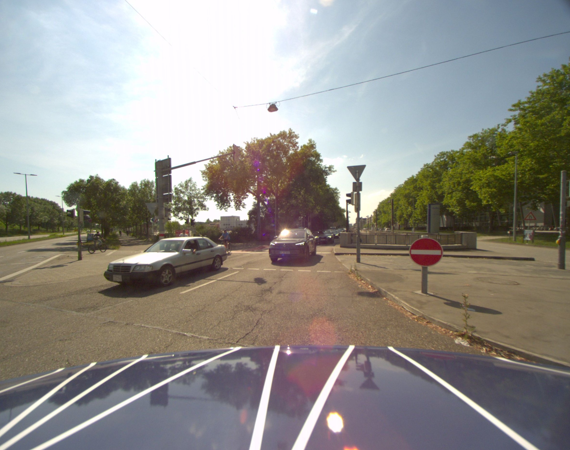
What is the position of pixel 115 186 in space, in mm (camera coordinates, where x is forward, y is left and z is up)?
(26575, 20953, 4710)

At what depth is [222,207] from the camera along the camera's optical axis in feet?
99.9

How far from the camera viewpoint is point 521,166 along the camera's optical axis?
24564mm

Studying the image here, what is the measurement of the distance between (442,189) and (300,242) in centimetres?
4350

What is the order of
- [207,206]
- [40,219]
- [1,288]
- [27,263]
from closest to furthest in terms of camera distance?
[1,288] < [27,263] < [207,206] < [40,219]

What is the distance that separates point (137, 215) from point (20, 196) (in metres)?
54.5

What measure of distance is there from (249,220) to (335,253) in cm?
2167

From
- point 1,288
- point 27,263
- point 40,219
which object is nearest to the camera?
point 1,288

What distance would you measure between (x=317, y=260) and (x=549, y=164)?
32.9 meters

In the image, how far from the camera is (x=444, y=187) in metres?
43.2

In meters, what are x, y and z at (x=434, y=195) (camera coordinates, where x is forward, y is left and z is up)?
(47.98, -31.30, 6.07)

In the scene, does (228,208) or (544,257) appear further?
(228,208)

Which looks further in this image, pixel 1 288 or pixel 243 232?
pixel 243 232

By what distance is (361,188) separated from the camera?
10.1m

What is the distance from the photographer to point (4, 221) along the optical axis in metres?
57.4

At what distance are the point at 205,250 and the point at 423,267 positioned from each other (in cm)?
735

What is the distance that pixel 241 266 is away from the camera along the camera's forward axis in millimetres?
10367

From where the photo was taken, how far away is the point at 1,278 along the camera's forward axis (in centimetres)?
828

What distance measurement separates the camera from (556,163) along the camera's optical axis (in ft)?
79.6

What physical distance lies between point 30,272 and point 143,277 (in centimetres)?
909

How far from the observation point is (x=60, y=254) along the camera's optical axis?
1734 centimetres

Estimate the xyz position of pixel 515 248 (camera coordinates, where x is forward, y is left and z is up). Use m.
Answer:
(17.53, -17.65, -1.86)

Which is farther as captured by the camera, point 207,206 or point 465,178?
point 465,178
